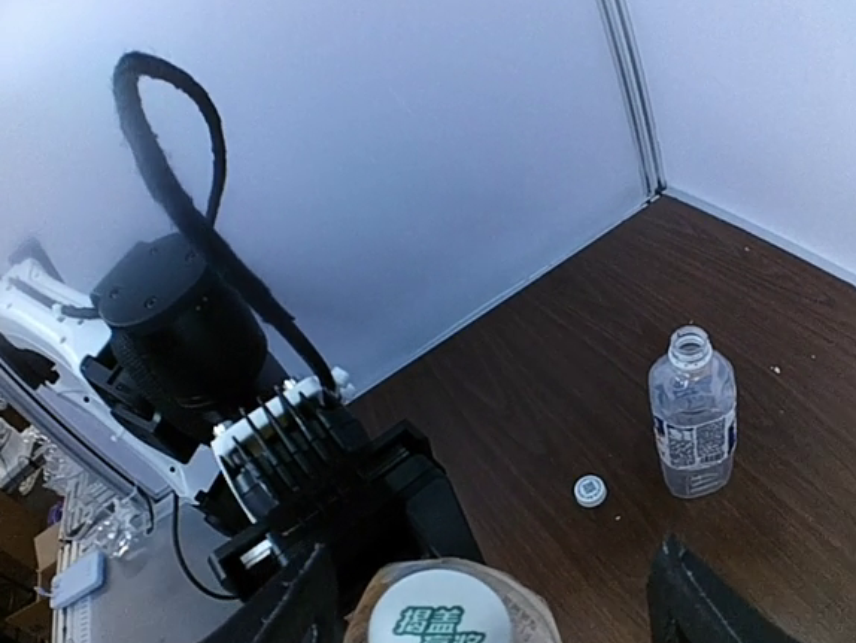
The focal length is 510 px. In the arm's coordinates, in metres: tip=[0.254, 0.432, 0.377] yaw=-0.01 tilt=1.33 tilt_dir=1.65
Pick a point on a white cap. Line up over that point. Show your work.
White cap: at (439, 616)
Going straight down, the gripper lands at: (492, 575)
Offset right in the picture ≈ -0.011 m
Offset up in the picture ≈ -0.008 m
Picture right, in the arm's axes = (cos(yaw), sin(yaw)) = (cos(-0.01), sin(-0.01)) = (1.000, -0.010)
Picture up, in the arm's axes = (-sin(yaw), cos(yaw)) = (0.010, 1.000)
Move = offset right * picture right + offset up * picture up = -0.011 * (1.000, -0.010) + (-0.008) * (0.010, 1.000) = (-0.011, -0.008) m
Target = tip + move = (0.254, 0.432) + (-0.011, -0.008) = (0.243, 0.424) m
Distance to move = sqrt((-0.011)^2 + (-0.008)^2) = 0.014 m
Lined up to begin with (within 0.02 m)? 0.014 < 0.02, so yes
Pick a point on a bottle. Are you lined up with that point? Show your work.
Bottle: at (691, 381)
Going straight down, the gripper lands at: (492, 575)
Offset right in the picture ≈ 0.084 m
Offset up in the picture ≈ 0.189 m
Picture right, in the arm's axes = (cos(yaw), sin(yaw)) = (cos(-0.01), sin(-0.01)) = (1.000, -0.010)
Picture up, in the arm's axes = (-sin(yaw), cos(yaw)) = (0.010, 1.000)
Move = offset right * picture right + offset up * picture up = 0.084 * (1.000, -0.010) + 0.189 * (0.010, 1.000) = (0.086, 0.188) m
Target = tip + move = (0.254, 0.432) + (0.086, 0.188) = (0.340, 0.620) m
Distance to move = sqrt(0.086^2 + 0.188^2) = 0.207 m
Lined up (within 0.02 m)? 0.207 >= 0.02, so no
